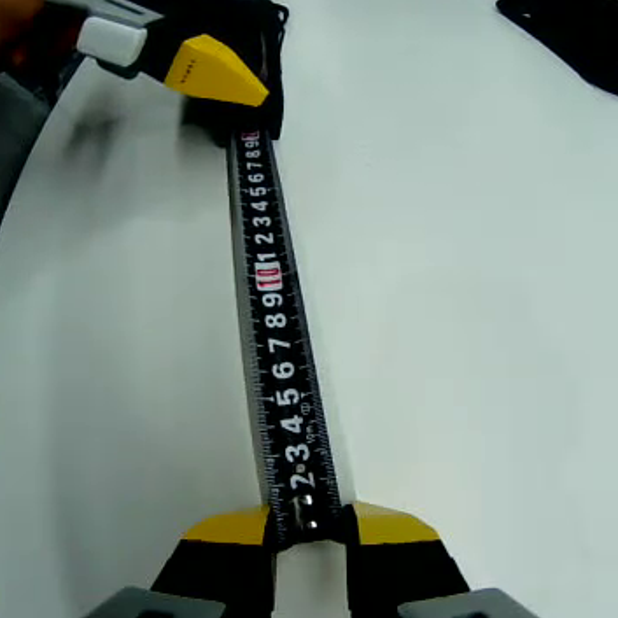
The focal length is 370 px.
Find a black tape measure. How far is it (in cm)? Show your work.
Pixel: (287, 410)
Endpoints: (243, 344), (307, 332)
Size in pixels = sqrt((307 - 243)**2 + (344 - 332)**2) = 65 px
Actual size ~ 2.4 cm
Depth = focal length * actual size / size in pixels = 370 * 2.4 / 65 = 13.7 cm
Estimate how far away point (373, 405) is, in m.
0.139
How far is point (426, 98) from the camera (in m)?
0.215
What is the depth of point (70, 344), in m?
0.152
